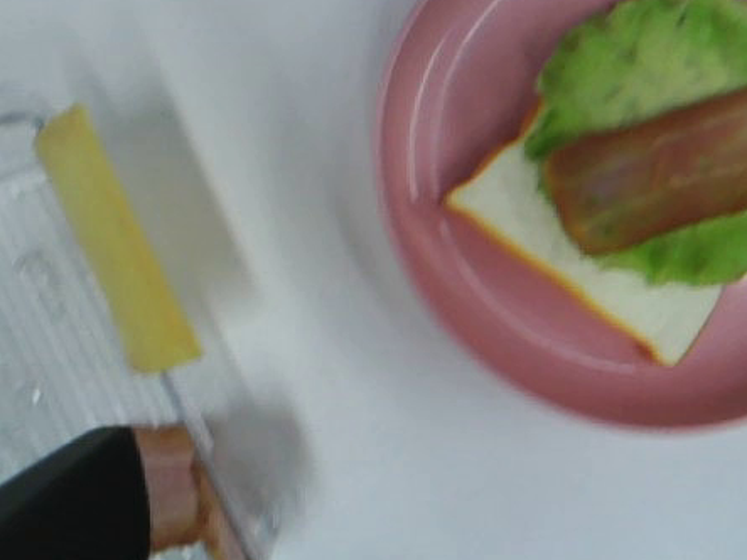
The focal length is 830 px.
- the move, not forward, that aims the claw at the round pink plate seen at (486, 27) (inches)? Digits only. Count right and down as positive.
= [0.2, -1.7]
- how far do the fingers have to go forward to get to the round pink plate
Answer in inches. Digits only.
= 9.1
